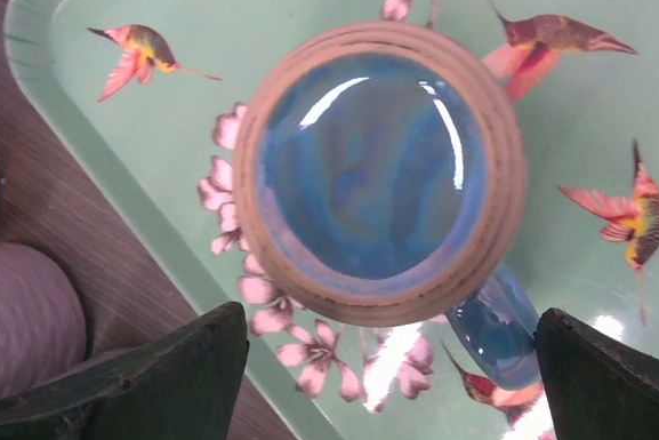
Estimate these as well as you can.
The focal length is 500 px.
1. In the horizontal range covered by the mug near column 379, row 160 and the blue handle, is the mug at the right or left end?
left
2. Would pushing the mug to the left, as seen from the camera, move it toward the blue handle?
no
